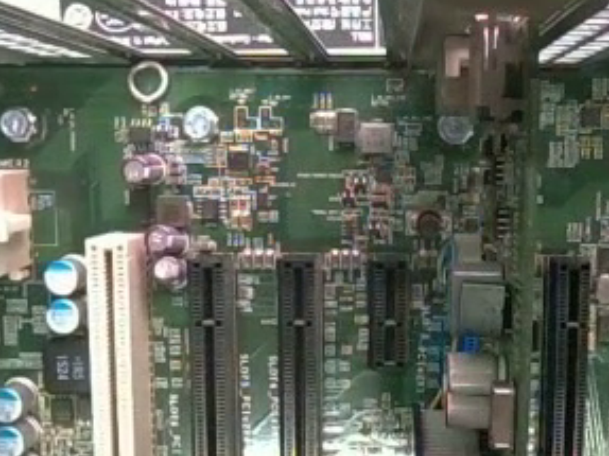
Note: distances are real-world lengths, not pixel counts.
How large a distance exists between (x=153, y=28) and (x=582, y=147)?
0.10 meters

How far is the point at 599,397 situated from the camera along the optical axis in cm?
19.0

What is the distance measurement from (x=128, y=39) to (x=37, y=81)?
0.04m

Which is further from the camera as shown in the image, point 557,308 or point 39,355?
point 39,355

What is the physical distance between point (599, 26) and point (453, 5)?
24 mm

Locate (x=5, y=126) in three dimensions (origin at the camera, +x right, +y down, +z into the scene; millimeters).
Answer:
(-67, -23, 199)

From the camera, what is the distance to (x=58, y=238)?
20.1 cm

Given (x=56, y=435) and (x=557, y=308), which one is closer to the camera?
(x=557, y=308)

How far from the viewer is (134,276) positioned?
19.1 centimetres

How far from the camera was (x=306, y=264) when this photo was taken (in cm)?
19.4

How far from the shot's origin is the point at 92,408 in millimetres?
193

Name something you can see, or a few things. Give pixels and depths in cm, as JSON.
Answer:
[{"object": "green motherboard", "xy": [308, 160], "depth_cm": 19.3}]

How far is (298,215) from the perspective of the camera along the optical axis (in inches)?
7.66

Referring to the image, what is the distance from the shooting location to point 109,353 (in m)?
0.19

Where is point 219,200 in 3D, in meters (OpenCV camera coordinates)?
(-0.019, -0.006, 0.196)

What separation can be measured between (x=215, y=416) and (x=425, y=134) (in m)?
0.08

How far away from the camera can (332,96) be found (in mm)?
192
